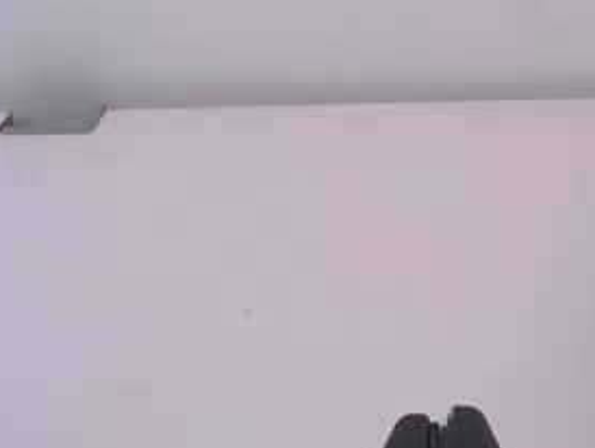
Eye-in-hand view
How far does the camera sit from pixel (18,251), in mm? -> ~477mm.
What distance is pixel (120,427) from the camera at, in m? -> ~0.369m.
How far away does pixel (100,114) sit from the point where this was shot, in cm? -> ~60.1cm.
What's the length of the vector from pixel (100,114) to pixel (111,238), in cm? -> ~15.2cm.
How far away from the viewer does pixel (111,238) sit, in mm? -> ~477mm.
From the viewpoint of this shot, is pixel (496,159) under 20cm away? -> No.
